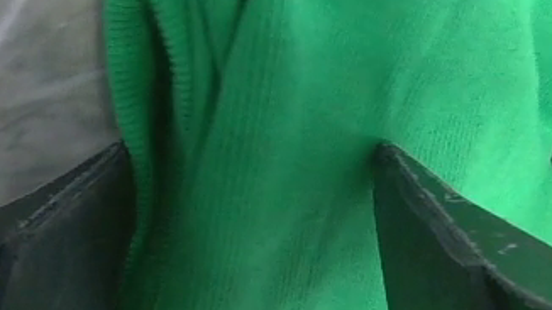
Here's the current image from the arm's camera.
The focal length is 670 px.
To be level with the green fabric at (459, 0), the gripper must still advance 2.7 centimetres.
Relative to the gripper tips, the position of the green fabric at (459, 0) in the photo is higher.
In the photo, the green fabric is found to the right of the gripper.
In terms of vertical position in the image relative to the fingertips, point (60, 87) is further up.
